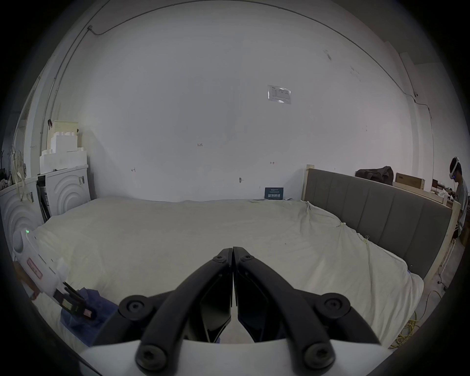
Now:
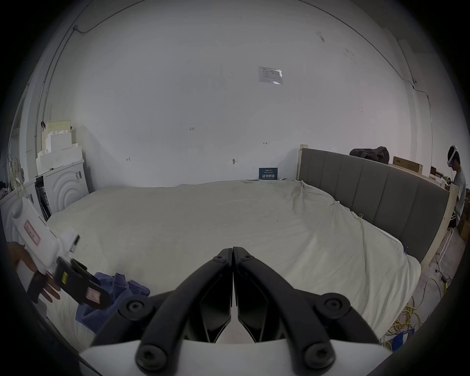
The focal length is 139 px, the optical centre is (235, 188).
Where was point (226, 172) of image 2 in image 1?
[232, 191]
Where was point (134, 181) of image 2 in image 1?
[137, 192]
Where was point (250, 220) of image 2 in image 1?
[258, 243]
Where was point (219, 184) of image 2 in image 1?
[224, 203]
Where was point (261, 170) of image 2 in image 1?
[266, 189]
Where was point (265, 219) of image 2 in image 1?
[273, 242]
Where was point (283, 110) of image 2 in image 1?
[291, 130]
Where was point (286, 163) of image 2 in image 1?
[292, 183]
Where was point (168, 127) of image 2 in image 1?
[176, 141]
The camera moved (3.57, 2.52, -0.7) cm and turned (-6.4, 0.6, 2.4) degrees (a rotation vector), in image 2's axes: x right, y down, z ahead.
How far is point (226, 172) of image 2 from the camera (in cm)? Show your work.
In image 1: (232, 191)
Lens distortion: small
Without the rotation = (232, 191) rotated by (6.4, -0.6, -2.4) degrees = (230, 176)
Parallax in x = 230 - 226 = 4 px, too small to triangulate
Depth ≈ 117.5 cm
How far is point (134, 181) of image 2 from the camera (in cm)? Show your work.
In image 1: (137, 192)
Lens distortion: too large to triangulate
Depth ≈ 109.3 cm
